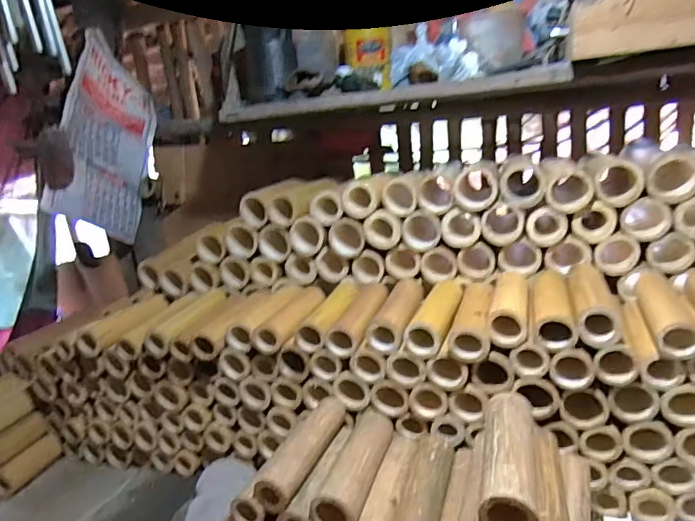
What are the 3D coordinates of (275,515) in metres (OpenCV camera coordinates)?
(-0.088, 0.312, 0.598)

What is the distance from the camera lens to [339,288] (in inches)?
34.51

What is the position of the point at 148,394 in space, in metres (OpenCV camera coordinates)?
(-0.352, 0.237, 0.861)

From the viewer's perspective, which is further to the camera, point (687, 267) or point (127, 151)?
point (127, 151)

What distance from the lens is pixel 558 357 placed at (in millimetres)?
612

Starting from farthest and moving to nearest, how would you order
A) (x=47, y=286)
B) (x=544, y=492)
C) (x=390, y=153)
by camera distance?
(x=47, y=286)
(x=390, y=153)
(x=544, y=492)

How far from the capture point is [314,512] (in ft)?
1.892

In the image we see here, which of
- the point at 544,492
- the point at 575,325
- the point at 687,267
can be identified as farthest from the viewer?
the point at 687,267

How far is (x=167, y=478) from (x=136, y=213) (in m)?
0.629

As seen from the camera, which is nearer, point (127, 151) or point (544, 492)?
point (544, 492)

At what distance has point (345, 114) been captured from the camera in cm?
112.8

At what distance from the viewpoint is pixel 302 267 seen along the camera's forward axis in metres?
0.904

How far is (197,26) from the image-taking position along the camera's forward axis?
1.220 m

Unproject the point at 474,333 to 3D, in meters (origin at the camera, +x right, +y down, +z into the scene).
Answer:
(0.164, 0.095, 0.630)

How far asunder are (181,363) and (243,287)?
7.82 inches

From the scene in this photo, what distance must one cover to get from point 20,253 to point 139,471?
861mm

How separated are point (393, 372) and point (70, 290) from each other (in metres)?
1.081

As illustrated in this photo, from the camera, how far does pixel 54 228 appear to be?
1.280 meters

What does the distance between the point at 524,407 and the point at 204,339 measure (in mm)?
472

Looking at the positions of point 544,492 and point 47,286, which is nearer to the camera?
point 544,492

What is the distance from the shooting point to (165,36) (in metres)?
1.251

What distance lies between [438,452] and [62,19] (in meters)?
1.237

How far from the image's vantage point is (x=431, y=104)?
1.079m
